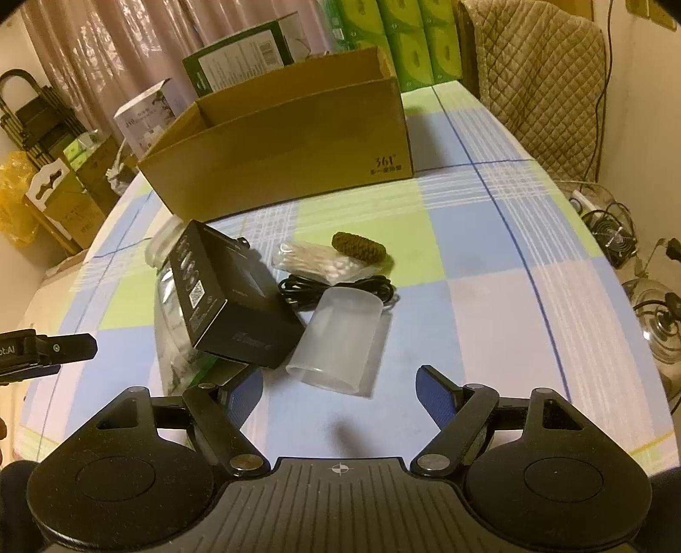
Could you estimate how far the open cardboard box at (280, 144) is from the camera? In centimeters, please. 31.8 cm from the camera.
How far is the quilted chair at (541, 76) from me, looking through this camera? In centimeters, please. Looks like 51.0 cm.
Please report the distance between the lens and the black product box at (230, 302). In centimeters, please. 18.7 cm or so.
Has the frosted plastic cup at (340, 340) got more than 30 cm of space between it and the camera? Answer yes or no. no
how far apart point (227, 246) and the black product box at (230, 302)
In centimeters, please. ~9.2 cm
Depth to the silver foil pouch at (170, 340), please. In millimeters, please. The depth is 244 mm.
